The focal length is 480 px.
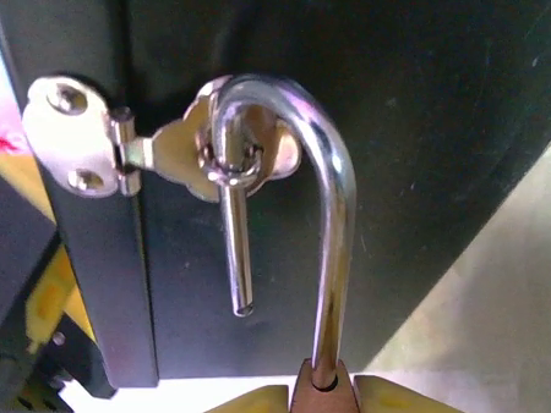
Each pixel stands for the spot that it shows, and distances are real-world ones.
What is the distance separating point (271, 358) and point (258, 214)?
0.076 m

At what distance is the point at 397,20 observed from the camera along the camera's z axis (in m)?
0.064

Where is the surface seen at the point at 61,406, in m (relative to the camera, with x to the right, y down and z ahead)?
(-0.082, 0.077, 0.188)

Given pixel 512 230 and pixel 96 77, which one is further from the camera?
pixel 512 230

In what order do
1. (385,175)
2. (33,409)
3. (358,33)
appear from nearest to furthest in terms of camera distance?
(358,33) < (385,175) < (33,409)

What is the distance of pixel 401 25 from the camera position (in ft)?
0.211

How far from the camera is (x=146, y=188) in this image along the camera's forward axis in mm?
89

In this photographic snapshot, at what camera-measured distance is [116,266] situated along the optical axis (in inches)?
4.35

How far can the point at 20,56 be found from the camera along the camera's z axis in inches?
2.61

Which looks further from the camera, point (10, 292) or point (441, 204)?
point (10, 292)

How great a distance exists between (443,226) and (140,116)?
2.57 inches

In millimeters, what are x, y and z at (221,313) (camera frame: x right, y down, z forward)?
(-14, 29, 129)

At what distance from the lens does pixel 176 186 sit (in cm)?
8.8

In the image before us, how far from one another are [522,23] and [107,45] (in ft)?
0.182

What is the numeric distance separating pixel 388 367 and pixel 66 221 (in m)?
0.105

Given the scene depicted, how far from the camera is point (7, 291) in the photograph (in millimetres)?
137

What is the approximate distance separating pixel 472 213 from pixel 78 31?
78 millimetres

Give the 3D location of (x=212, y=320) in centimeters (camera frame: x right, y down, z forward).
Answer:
(-1.7, 3.2, 13.3)

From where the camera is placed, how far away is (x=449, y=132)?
0.260ft

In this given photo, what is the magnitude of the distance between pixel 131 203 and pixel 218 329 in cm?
5.9

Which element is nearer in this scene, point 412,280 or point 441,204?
point 441,204

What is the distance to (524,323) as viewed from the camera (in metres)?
0.087

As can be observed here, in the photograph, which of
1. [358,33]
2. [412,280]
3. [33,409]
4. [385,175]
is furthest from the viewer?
[33,409]
